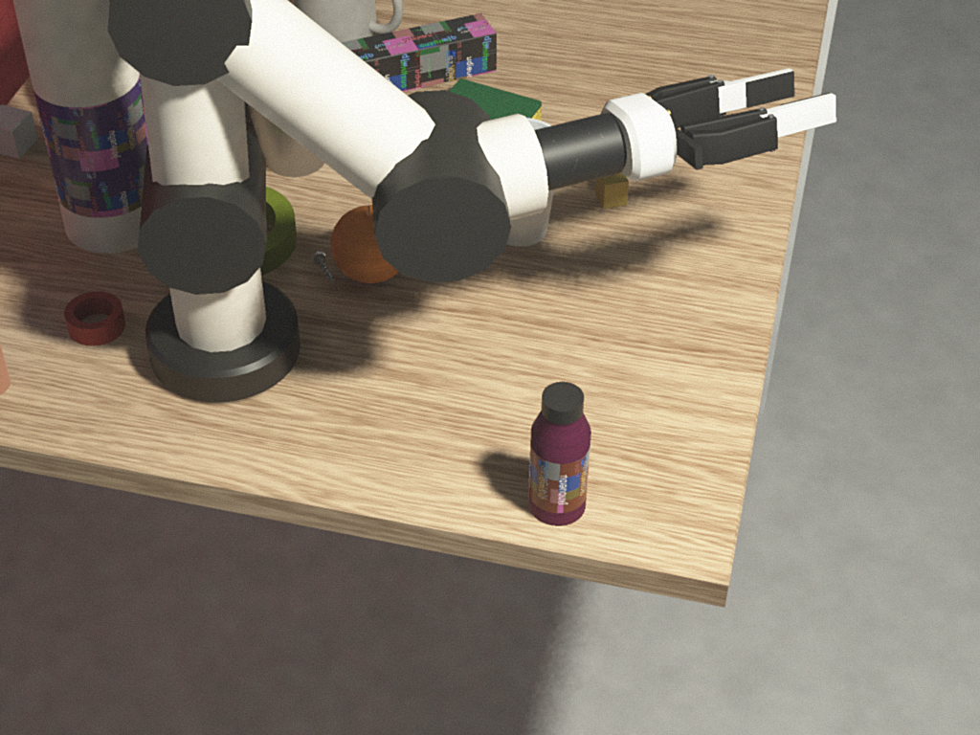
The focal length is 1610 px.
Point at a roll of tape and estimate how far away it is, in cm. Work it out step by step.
Location: (95, 329)
Endpoints: (67, 325), (122, 311)
Size in the image = sqrt((122 - 67)**2 + (325 - 311)**2) = 57 px
Actual size ~ 4.5 cm
Depth = focal length * actual size / size in the image = 1610 * 4.5 / 57 = 127.1 cm
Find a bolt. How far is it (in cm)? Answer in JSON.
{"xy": [320, 260], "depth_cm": 140.1}
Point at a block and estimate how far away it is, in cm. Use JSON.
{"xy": [612, 190], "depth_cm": 145.3}
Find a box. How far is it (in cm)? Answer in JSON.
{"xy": [431, 52], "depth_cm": 157.9}
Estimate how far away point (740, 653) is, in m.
2.031
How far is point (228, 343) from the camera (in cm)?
127.3
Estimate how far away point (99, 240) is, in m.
1.408
